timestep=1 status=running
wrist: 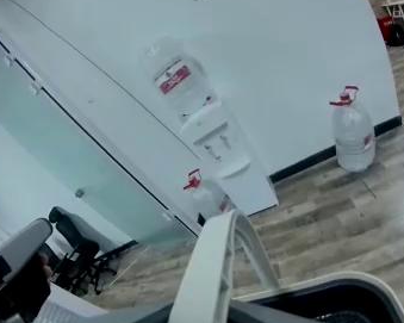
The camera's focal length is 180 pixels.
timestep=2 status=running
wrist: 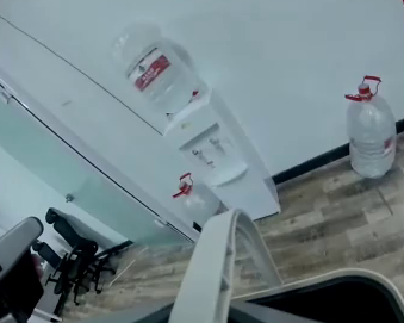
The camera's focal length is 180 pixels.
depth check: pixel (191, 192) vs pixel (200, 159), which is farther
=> pixel (191, 192)
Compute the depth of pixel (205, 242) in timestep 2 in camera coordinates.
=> 9.7 cm
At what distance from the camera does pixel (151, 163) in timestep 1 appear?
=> 145.7 cm
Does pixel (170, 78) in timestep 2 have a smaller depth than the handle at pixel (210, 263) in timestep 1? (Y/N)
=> N
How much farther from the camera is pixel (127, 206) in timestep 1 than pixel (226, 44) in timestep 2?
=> 63.3 cm
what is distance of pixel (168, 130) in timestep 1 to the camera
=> 133.5 cm
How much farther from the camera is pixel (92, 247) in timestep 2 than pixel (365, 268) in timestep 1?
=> 146.8 cm
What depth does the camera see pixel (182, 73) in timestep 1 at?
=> 95.3 cm
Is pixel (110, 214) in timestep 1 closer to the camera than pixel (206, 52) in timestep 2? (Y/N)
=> N
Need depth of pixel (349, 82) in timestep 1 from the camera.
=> 99.7 cm
